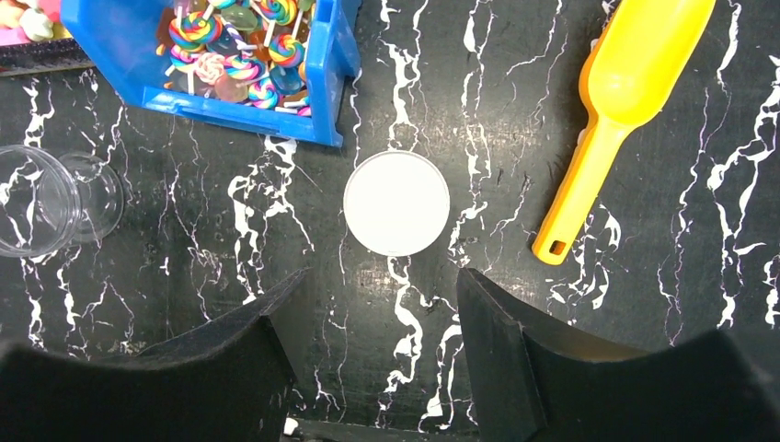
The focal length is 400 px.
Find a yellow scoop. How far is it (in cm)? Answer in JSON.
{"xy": [640, 54], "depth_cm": 27.3}
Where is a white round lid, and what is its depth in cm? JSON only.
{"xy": [396, 192], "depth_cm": 32.6}
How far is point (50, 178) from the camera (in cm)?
34.8
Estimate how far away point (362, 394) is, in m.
0.355
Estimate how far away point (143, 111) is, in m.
0.337
